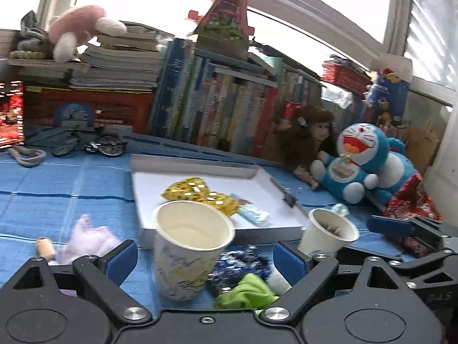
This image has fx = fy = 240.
Input: After rotating the image 360 degrees, is the pale pink plush @ x=79, y=20 on the right or left of the paper cup @ x=193, y=232?
Output: Left
Input: If the gripper always grabs whichever remaining object is closest to the camera, would it grab the pale pink plush @ x=79, y=20 later than the paper cup @ x=193, y=232?
Output: Yes
Input: Right or left: which direction should I push the pale pink plush @ x=79, y=20 to close its gap with the photo's centre line?
Output: Right
